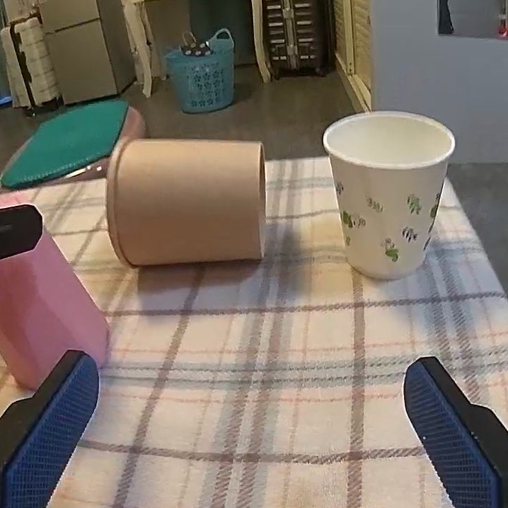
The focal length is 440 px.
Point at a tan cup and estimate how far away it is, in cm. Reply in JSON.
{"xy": [184, 201], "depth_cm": 24.3}
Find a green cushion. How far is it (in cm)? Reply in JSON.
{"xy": [78, 138], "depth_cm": 66.4}
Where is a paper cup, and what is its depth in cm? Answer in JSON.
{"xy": [396, 208], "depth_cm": 21.8}
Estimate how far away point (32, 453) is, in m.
0.073
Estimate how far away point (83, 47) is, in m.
2.338
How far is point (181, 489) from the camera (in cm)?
16.4
